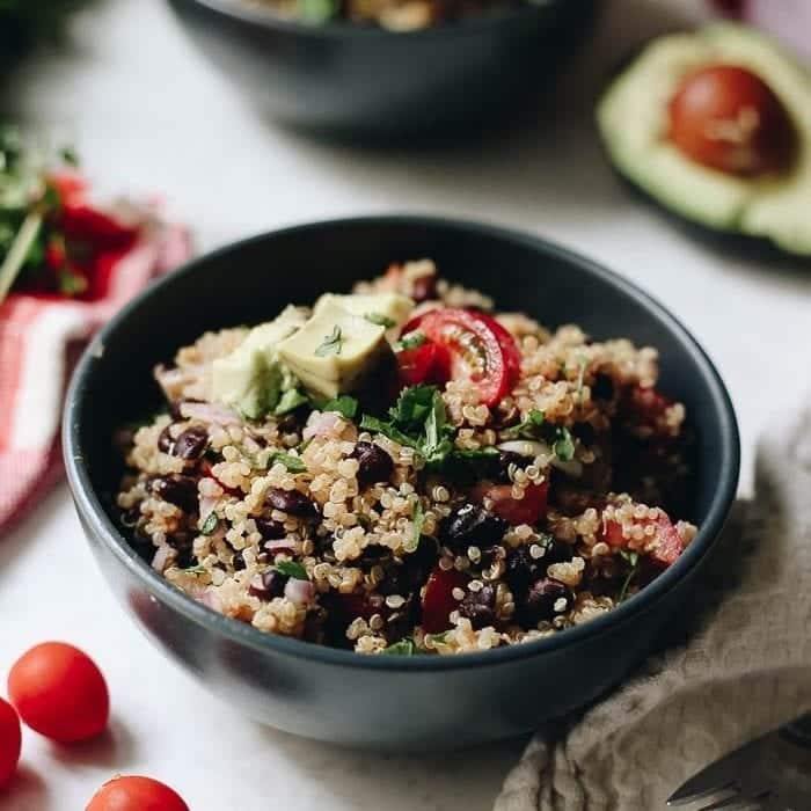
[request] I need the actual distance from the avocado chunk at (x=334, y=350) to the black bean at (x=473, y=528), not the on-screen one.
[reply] 5.6 cm.
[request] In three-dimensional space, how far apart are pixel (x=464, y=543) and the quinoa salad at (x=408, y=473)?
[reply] 2.2 cm.
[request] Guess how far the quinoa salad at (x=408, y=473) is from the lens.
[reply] 45.2 cm.
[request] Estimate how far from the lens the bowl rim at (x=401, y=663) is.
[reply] 41.5 cm.
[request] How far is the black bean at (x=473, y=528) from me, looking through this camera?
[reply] 44.2 cm.
